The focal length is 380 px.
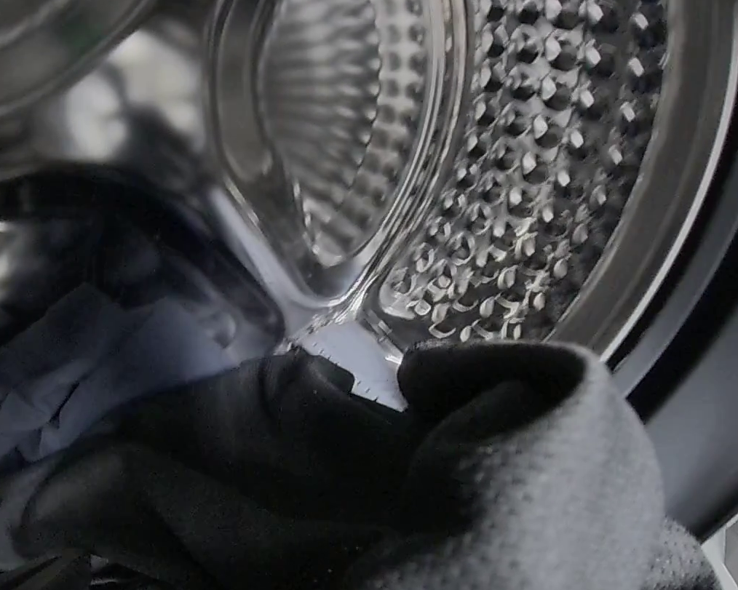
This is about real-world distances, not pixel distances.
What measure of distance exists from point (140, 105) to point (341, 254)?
0.211 metres

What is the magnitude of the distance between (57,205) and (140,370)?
0.121 m

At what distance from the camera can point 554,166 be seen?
26.0 centimetres

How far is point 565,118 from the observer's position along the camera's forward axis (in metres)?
0.242

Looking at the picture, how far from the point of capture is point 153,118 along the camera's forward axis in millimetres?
188

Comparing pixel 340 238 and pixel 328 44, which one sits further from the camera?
pixel 340 238

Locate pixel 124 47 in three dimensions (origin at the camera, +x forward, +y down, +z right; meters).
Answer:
(0.156, -0.139, -0.117)

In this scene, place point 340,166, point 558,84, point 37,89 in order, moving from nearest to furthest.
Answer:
point 37,89
point 558,84
point 340,166

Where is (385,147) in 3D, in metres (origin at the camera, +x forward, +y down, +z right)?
(0.335, -0.130, 0.018)

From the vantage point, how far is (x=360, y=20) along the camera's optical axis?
10.24 inches

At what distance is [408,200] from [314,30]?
0.561ft

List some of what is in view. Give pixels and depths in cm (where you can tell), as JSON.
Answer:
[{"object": "pale bluish cloth", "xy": [57, 386], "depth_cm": 16.8}, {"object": "drum", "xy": [495, 37]}, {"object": "grey garment", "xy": [462, 586]}]

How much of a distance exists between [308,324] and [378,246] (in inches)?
3.96

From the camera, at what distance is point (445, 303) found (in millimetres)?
335

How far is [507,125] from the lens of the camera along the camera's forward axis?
28.2 centimetres

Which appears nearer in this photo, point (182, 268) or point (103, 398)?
point (103, 398)

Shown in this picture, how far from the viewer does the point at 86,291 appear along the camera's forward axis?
19.9 centimetres

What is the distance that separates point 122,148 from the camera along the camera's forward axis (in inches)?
7.35
